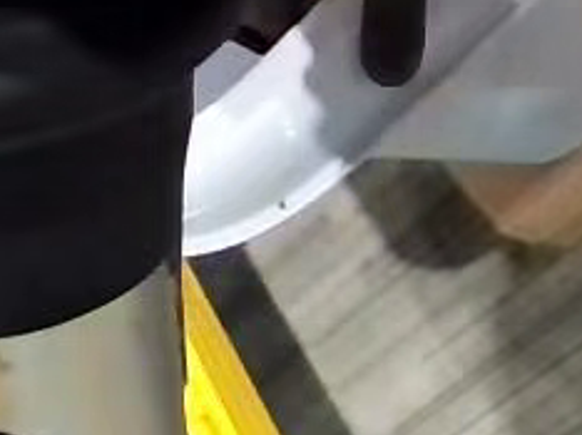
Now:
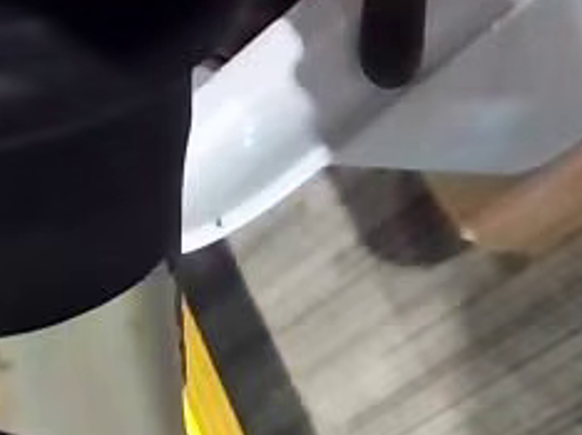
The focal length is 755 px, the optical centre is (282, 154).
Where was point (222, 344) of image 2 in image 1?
[258, 362]
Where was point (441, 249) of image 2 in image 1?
[469, 250]
